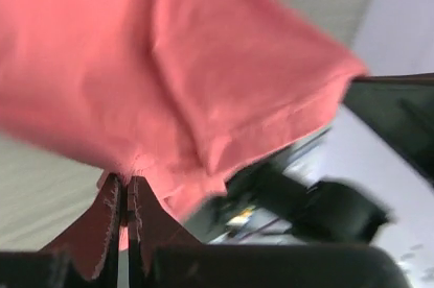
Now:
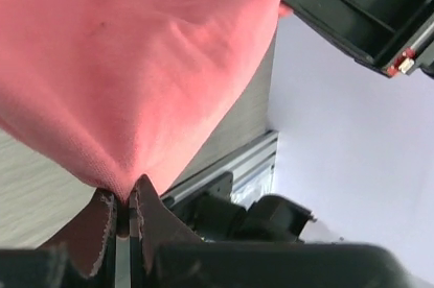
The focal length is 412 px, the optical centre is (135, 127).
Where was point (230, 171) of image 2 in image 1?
[289, 146]
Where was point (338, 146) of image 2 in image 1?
hidden
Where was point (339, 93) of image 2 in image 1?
hidden
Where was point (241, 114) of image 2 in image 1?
hidden
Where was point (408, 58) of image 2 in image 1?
out of view
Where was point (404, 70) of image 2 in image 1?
out of view
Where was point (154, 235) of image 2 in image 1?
on the gripper
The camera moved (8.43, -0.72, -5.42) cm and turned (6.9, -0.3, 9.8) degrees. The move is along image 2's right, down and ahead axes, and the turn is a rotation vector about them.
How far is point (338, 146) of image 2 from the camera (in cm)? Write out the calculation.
In image 1: hidden, so can't triangulate
Depth ~ 75.2 cm
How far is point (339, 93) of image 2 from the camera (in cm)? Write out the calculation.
In image 1: hidden, so can't triangulate
Depth ~ 72.6 cm
